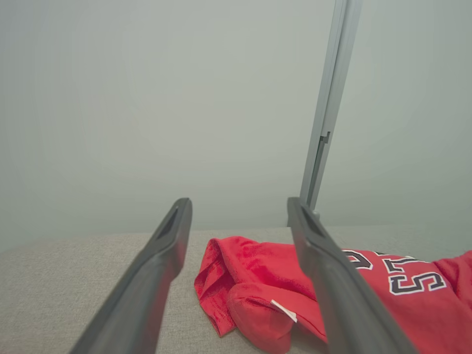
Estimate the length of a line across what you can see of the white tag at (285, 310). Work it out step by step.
Physical span ≈ 2.6 cm
Edge pixels: (272, 299), (296, 319)
Span in pixels = sqrt((296 - 272)^2 + (319 - 299)^2) = 31 px
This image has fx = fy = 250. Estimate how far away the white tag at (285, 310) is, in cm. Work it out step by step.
Depth = focal length * physical span / span in pixels = 250 * 2.6 / 31 = 21.0 cm
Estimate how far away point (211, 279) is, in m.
0.281
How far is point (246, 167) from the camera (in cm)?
69.1
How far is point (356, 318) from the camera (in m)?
0.056
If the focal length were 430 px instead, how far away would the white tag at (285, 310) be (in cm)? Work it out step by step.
Depth = focal length * physical span / span in pixels = 430 * 2.6 / 31 = 36.1 cm
